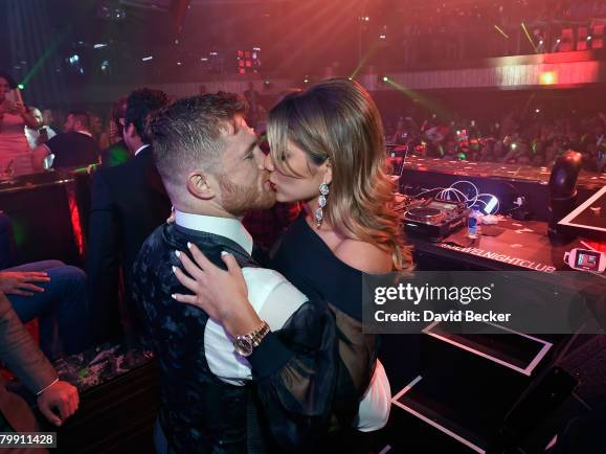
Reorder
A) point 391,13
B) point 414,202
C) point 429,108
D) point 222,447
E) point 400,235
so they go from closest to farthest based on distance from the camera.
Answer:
point 222,447 < point 400,235 < point 414,202 < point 391,13 < point 429,108

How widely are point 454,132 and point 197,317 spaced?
8750 millimetres

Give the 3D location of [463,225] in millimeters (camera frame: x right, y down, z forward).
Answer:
(1038, -10, 2727)

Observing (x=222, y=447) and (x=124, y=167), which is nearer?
(x=222, y=447)

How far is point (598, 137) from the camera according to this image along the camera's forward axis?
6.64m

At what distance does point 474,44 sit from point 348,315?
32.6 feet

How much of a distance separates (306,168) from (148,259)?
1.86 ft

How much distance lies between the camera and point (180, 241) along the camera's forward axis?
1080 mm

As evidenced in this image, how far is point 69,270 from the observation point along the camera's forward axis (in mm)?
2280

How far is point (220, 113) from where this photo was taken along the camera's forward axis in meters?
1.12

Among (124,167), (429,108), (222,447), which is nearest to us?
(222,447)

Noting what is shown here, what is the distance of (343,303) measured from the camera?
1.20 m

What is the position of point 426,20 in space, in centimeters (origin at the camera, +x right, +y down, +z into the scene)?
(285, -477, 972)

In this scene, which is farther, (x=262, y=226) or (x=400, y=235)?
(x=262, y=226)

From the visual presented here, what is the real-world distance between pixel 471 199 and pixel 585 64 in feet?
22.7

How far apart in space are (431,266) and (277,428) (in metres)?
1.87

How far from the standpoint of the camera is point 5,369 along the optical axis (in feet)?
8.53

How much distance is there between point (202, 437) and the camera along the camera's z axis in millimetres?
1152

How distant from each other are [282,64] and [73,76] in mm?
5754

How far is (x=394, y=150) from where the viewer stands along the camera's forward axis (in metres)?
3.19

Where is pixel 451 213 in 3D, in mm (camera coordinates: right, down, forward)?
(952, -84, 2696)

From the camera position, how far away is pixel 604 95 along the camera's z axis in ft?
29.4

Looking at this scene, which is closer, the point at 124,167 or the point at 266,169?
the point at 266,169
